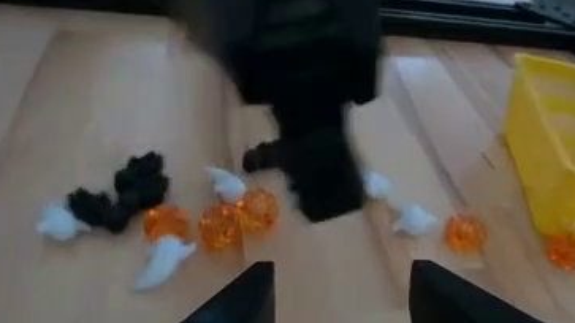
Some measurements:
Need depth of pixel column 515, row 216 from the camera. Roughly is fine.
324 millimetres.
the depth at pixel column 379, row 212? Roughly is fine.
306 millimetres.
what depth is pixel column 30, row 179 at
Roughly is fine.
284 millimetres.
